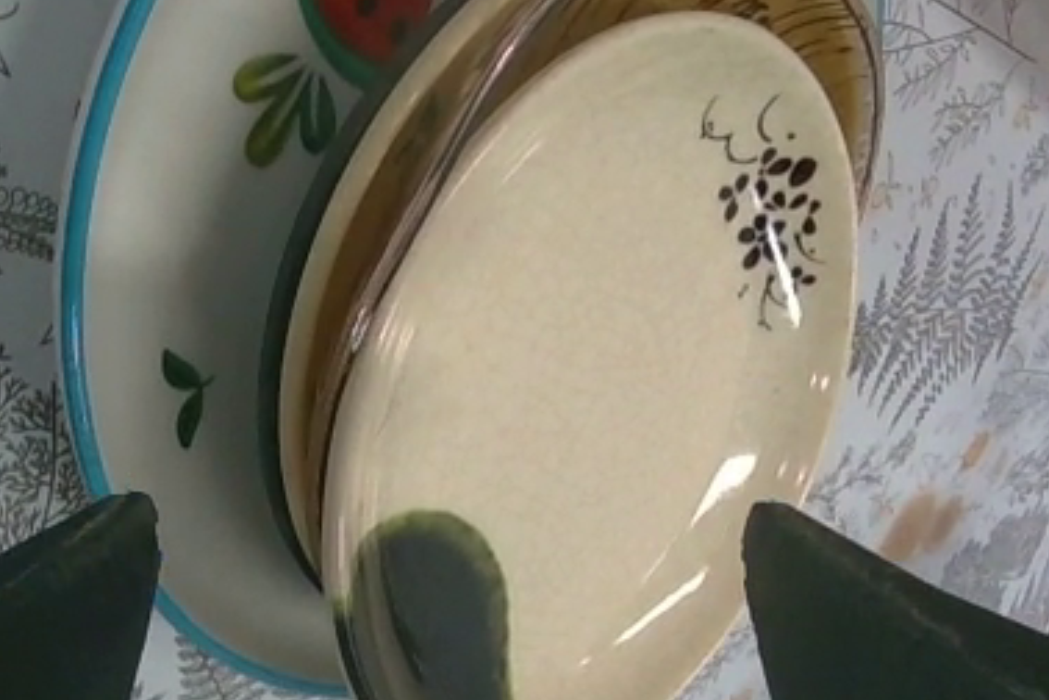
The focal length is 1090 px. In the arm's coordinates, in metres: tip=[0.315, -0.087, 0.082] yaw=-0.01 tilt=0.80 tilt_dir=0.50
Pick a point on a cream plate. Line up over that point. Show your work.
Cream plate: at (600, 362)
Where the gripper would land: (332, 446)
Gap right in the image ≈ 0.067 m
Gap up in the image ≈ -0.011 m, after correcting for the viewing angle (in raw pixels, the point is above the landing spot)
Image right, in the arm's axes = (cos(yaw), sin(yaw)) = (cos(-0.01), sin(-0.01)) = (1.000, -0.010)
Image up, in the arm's axes = (-sin(yaw), cos(yaw)) = (0.010, 1.000)
Move = gap right * image right + gap up * image up = 0.067 * (1.000, -0.010) + (-0.011) * (0.010, 1.000) = (0.067, -0.012) m
New position = tip + move = (0.315, -0.087) + (0.067, -0.012) = (0.382, -0.099) m
Length of the move = sqrt(0.067^2 + (-0.012)^2) = 0.068 m
Lined up before moving (within 0.02 m)? 0.068 >= 0.02, so no
